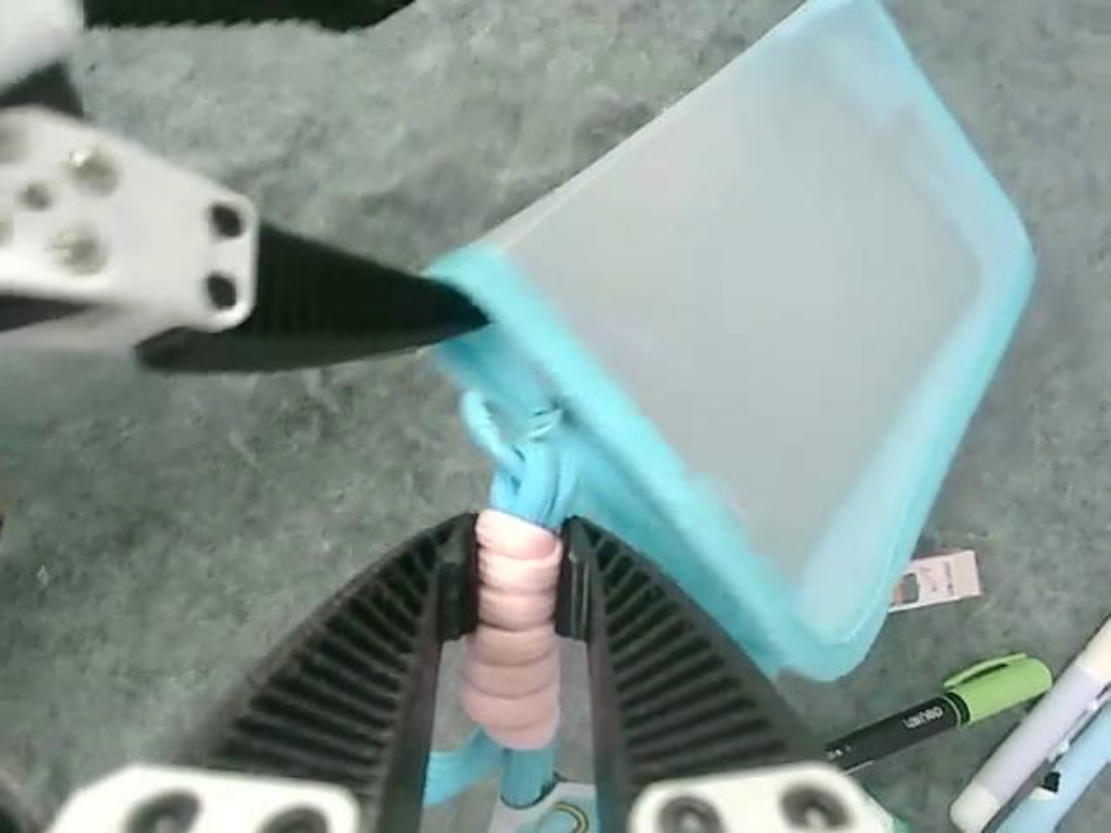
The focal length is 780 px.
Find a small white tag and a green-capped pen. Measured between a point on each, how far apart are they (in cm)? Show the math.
Small white tag: at (938, 580), depth ≈ 26.4 cm
Green-capped pen: at (974, 686), depth ≈ 26.8 cm
Difference across the image ≈ 3.9 cm
Depth difference = 26.8 − 26.4 = 0.4 cm
Straight-line distance = √(difference across the image² + depth difference²) = √(3.9² + 0.4²) = 3.9 cm
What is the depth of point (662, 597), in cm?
11.2
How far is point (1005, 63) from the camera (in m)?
0.300
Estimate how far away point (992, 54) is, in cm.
29.9
